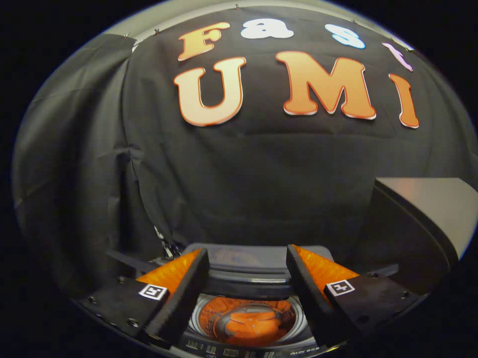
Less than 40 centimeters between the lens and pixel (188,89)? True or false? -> False.
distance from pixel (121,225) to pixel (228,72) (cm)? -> Approximately 88.3 centimeters.
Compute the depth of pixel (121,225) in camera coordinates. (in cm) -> Around 58.9 centimeters.
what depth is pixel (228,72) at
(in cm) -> Looks like 50.5 centimeters.
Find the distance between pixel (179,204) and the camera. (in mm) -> Maybe 796 millimeters.
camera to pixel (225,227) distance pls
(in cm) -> Approximately 78.3 centimeters.
